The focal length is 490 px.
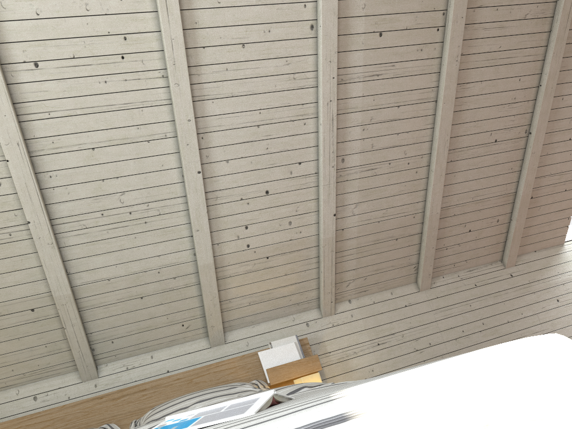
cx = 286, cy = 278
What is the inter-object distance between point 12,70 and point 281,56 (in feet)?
3.13

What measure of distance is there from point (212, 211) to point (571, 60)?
6.33 feet

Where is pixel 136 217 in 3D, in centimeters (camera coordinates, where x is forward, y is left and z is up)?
(200, 61, 25)

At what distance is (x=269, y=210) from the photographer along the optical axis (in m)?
2.21

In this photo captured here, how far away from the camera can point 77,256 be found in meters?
1.99

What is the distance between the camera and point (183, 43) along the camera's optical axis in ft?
5.68

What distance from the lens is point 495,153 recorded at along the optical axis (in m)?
2.54

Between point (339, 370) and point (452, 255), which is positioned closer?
point (339, 370)

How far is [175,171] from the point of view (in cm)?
198

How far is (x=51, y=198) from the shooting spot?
185 cm

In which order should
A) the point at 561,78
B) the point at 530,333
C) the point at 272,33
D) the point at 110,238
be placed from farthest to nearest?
the point at 530,333, the point at 561,78, the point at 110,238, the point at 272,33

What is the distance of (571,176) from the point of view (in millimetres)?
2827

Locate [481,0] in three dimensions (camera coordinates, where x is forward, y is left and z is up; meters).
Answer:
(2.11, -0.84, 1.19)

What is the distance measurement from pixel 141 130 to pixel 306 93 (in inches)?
26.9

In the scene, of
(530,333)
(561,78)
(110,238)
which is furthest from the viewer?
(530,333)

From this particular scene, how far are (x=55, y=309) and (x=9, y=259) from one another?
283mm

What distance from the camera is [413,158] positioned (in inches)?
93.2

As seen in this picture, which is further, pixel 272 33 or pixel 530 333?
pixel 530 333

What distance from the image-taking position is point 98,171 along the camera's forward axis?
1.87 metres

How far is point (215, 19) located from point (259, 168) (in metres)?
0.59

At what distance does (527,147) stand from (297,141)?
132 cm

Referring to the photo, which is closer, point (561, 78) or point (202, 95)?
point (202, 95)

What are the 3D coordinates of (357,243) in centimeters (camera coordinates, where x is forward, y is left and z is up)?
(249, -36, 17)
